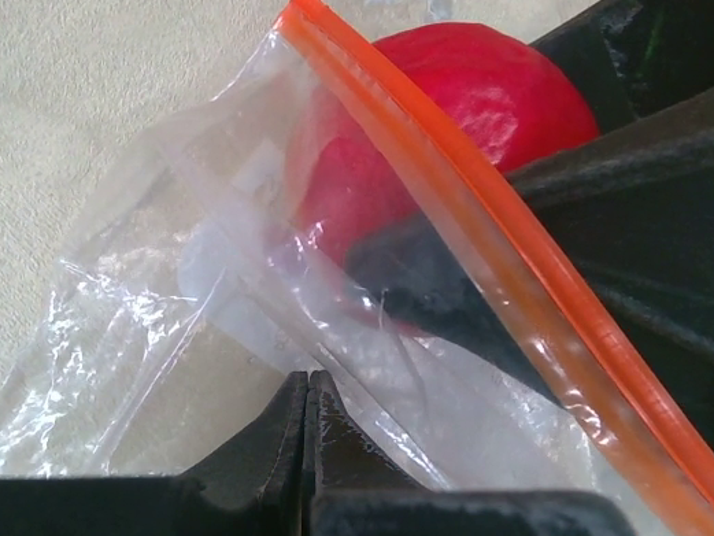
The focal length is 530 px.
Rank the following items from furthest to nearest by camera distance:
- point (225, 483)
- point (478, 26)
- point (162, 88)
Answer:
point (162, 88)
point (478, 26)
point (225, 483)

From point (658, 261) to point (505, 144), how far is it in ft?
0.139

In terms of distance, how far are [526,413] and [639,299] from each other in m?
0.123

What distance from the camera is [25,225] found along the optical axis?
13.2cm

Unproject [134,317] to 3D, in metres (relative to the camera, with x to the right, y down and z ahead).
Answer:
(-0.062, 0.014, 0.146)

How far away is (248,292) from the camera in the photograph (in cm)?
16.0

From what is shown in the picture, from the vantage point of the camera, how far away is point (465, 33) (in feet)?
0.396

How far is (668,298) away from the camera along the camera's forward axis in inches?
3.19

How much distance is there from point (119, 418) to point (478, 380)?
11.8cm

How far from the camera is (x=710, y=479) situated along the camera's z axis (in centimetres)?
7.3

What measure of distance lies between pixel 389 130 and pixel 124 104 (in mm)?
85

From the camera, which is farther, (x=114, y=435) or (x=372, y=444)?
(x=114, y=435)

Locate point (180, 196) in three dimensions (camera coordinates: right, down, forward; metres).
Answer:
(-0.051, -0.021, 0.154)

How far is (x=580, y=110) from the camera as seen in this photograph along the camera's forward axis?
0.122 metres

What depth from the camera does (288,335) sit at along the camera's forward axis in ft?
0.536

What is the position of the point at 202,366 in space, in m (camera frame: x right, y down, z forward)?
(-0.046, 0.029, 0.154)

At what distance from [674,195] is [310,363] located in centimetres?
11.7

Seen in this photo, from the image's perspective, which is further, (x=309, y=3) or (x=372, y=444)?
(x=309, y=3)

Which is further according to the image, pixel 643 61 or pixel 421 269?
pixel 643 61

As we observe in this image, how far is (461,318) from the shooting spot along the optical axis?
99mm

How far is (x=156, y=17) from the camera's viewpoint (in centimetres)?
14.9

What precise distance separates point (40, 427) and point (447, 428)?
0.124 meters

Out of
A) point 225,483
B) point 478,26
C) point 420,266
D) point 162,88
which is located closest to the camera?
point 225,483
